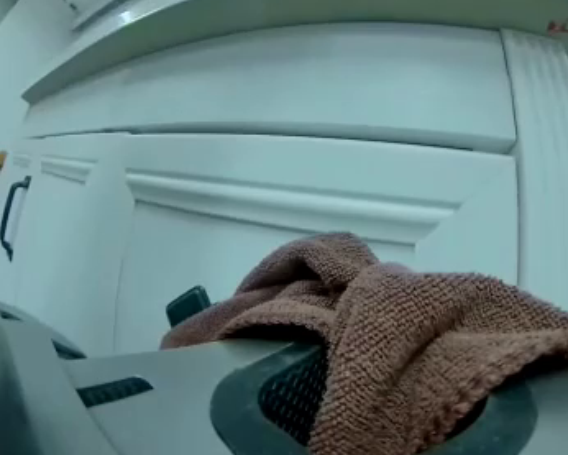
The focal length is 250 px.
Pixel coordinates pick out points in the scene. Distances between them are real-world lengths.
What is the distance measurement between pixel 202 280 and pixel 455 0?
0.232m

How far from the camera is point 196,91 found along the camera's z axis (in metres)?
0.184

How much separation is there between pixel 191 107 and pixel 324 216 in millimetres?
137

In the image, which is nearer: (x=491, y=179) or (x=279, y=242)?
(x=491, y=179)

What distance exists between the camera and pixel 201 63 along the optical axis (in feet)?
0.631

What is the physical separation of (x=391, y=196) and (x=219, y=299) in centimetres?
10.8

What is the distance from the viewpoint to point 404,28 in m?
0.120

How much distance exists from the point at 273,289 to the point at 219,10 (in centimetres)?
21.2

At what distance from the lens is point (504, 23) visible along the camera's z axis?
8.3 centimetres

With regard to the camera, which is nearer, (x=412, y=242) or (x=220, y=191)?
(x=412, y=242)

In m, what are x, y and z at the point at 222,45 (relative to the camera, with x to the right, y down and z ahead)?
(-0.063, -0.150, 0.188)

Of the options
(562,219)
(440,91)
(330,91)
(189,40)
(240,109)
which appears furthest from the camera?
(189,40)

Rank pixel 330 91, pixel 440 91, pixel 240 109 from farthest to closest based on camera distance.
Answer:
pixel 240 109
pixel 330 91
pixel 440 91

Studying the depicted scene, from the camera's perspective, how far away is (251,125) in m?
0.151

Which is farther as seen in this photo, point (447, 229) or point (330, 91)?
point (330, 91)

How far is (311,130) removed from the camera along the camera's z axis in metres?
0.133

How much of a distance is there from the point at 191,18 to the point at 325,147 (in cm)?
18.4

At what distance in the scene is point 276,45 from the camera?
16.2cm

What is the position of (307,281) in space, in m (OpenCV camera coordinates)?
(0.009, 0.023, 0.107)

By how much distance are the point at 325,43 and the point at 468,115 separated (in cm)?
11.0

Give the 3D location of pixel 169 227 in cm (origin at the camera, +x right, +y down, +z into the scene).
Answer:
(-7.4, 0.1, 16.8)

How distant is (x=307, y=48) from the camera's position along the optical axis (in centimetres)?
14.9

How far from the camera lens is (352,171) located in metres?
0.117
